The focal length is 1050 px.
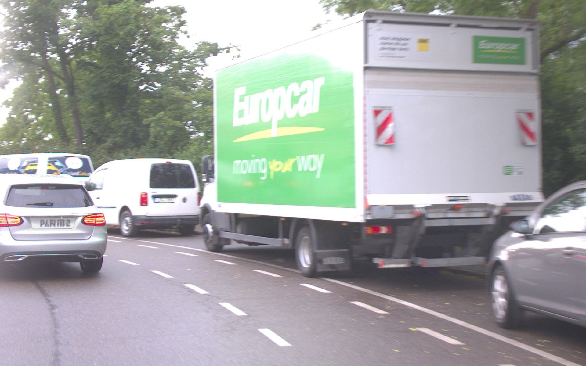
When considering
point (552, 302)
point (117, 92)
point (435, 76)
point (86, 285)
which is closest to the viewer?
point (552, 302)

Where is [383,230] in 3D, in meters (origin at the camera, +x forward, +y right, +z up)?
(12.79, 1.13, -0.62)

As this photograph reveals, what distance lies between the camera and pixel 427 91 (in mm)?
12824

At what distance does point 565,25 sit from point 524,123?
11.9 metres

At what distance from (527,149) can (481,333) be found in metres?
4.06

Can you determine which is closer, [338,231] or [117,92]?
[338,231]

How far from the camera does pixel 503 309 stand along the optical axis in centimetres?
1023

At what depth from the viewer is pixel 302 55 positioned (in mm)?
14712

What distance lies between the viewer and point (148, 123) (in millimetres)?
33726

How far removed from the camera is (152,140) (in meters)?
33.2

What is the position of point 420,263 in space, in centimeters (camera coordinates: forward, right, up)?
(1321, 163, -106)

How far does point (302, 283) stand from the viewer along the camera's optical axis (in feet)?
47.2

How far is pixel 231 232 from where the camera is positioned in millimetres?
18248

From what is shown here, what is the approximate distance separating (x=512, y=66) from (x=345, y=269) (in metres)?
3.60

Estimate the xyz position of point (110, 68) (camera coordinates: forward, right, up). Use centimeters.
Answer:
(3198, -552, 338)

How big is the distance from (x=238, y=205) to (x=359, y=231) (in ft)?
10.6

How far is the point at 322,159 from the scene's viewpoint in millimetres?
14077

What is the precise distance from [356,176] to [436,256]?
1.62 metres

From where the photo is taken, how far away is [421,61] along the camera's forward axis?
12.8 m

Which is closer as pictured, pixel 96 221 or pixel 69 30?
pixel 96 221

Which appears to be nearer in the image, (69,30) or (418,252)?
(418,252)

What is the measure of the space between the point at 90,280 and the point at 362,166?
4.34m

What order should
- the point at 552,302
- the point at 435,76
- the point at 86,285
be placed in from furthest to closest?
the point at 86,285
the point at 435,76
the point at 552,302
